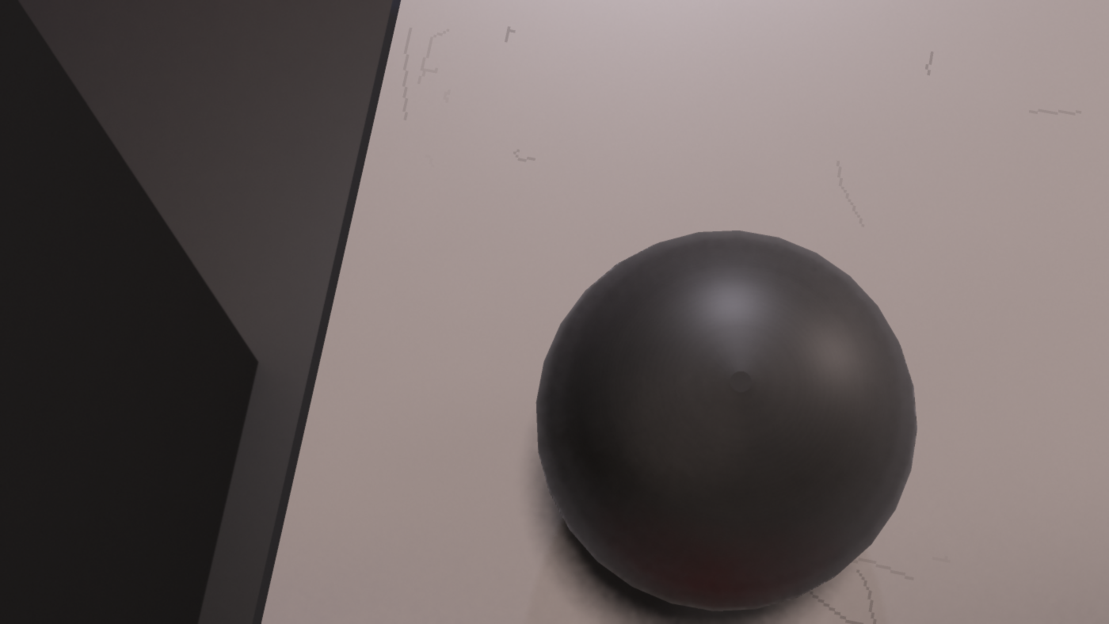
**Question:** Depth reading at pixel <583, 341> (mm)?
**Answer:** The depth is 352mm.

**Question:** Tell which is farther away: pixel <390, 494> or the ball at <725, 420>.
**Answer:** Pixel <390, 494>, it's more distant.

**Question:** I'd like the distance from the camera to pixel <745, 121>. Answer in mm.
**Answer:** 417mm from the camera.

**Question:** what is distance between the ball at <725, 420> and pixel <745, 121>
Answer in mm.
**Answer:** About 99mm.

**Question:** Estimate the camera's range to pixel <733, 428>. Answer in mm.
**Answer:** Roughly 335mm.

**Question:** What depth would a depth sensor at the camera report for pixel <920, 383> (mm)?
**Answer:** Its depth is about 404mm.

